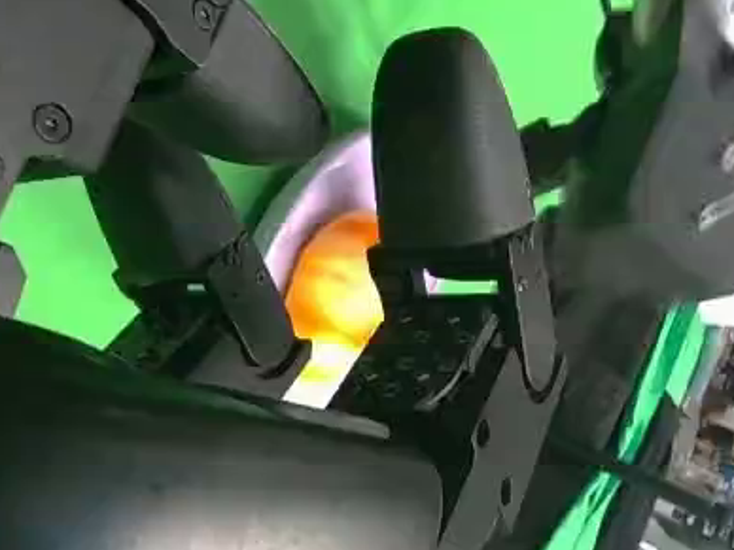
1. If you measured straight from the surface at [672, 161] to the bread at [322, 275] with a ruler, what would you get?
It comes to 15.6 centimeters.
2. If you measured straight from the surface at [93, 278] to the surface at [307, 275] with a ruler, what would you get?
It comes to 8.2 centimeters.
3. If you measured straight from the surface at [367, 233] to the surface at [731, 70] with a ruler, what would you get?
It comes to 16.9 centimeters.
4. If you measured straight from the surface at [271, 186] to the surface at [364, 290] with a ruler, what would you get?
It comes to 6.0 centimeters.
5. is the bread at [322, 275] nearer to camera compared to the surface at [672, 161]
no
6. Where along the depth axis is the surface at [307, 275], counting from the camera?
Estimated at 31.1 centimeters.
